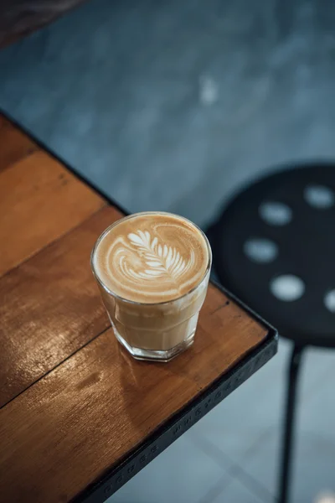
| depth to the glass rim | 66.5 cm |
| estimated depth of the clear drinking glass at <154, 317> | 67.4 cm |
| required jaw opening for the glass rim | 8.8 cm |
| the glass of latte at <153, 282> width | 7.9 cm |
